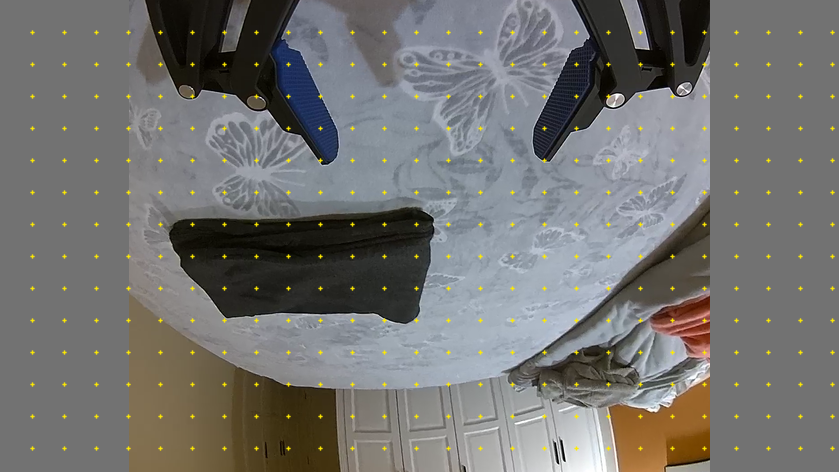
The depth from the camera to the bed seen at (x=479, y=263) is 36 centimetres.
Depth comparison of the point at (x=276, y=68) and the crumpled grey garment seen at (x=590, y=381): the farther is the crumpled grey garment seen at (x=590, y=381).
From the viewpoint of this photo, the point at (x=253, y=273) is 27 centimetres away.
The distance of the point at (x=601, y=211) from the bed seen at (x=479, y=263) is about 18 centimetres.
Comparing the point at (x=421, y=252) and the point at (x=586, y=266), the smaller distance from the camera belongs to the point at (x=421, y=252).
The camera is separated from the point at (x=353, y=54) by 14 centimetres.
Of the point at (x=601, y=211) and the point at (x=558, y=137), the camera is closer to the point at (x=558, y=137).
